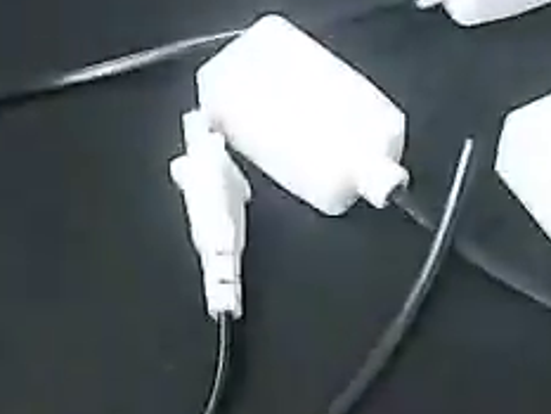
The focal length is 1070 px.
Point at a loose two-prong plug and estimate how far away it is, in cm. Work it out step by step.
Pixel: (216, 199)
Endpoints: (191, 110), (243, 304)
Size in the image = √((243 − 191)² + (304 − 110)²) = 201 px
True size ≈ 5.1 cm
Depth = focal length × true size / size in the image = 1070 × 5.1 / 201 = 27.1 cm
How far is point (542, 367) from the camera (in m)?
0.246
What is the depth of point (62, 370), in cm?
25.3
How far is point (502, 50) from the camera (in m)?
0.290
